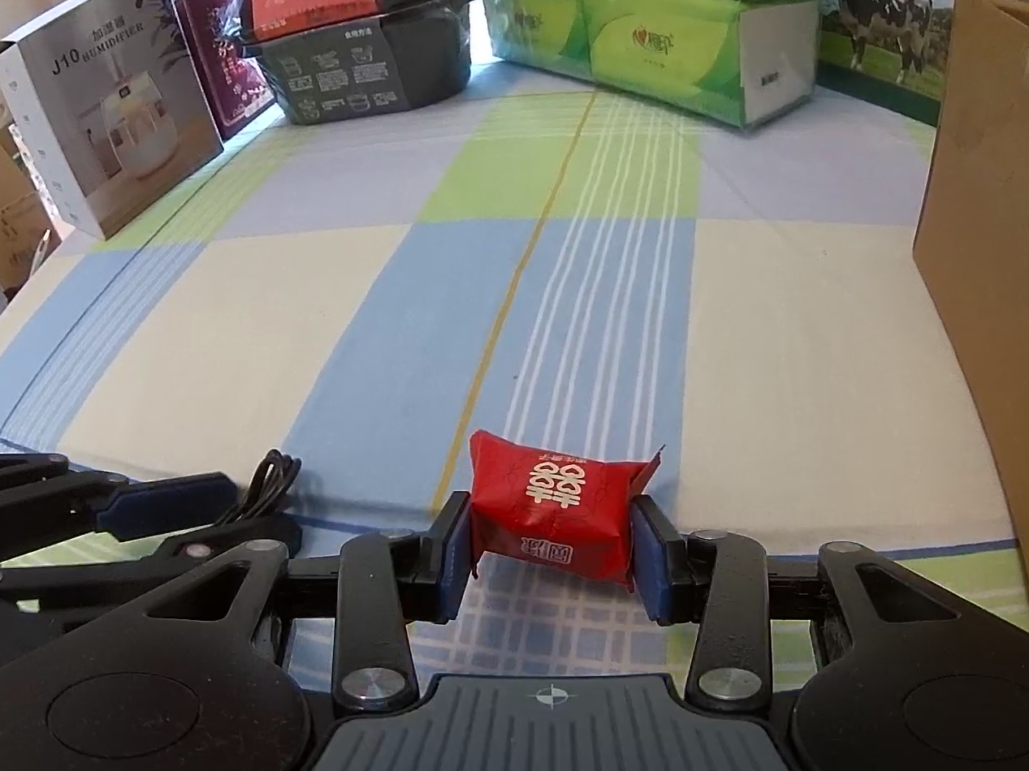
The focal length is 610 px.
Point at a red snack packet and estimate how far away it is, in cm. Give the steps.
Location: (541, 506)
Endpoints: (544, 564), (564, 454)
Size in the image = sqrt((564 - 544)^2 + (564 - 454)^2) = 112 px
Actual size: about 2.6 cm
Distance from the camera = focal length * actual size / size in the image = 610 * 2.6 / 112 = 14.2 cm
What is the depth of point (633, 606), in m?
0.160
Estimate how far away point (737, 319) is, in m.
0.231
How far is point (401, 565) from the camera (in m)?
0.094
